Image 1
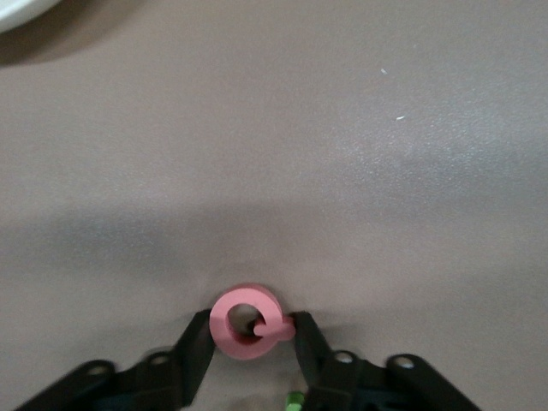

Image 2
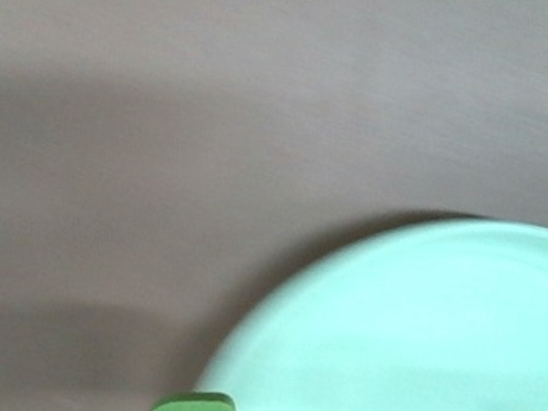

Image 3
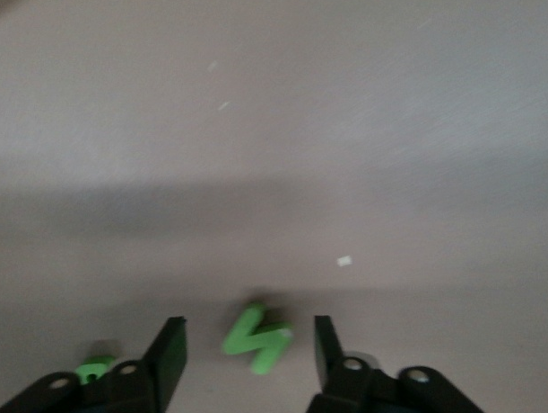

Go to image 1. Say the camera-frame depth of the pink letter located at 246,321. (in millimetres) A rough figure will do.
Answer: 155 millimetres.
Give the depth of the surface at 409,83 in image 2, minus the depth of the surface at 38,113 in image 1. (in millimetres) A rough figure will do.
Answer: 74 millimetres.
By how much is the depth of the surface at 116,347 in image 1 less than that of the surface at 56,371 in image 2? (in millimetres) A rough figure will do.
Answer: 73 millimetres.
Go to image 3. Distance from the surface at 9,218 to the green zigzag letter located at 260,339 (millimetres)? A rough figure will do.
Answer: 164 millimetres.
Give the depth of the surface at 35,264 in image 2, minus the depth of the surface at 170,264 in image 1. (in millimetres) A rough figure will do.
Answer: 69 millimetres.
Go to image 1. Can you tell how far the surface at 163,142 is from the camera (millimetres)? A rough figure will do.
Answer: 155 millimetres.
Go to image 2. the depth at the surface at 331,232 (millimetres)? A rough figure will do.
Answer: 236 millimetres.
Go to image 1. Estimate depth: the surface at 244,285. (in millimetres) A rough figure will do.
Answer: 152 millimetres.
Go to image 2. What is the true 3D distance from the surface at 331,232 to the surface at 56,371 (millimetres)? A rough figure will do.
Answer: 113 millimetres.
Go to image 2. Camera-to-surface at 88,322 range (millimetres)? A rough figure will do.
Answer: 231 millimetres.
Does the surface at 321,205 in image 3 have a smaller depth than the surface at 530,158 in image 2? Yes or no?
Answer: Yes.
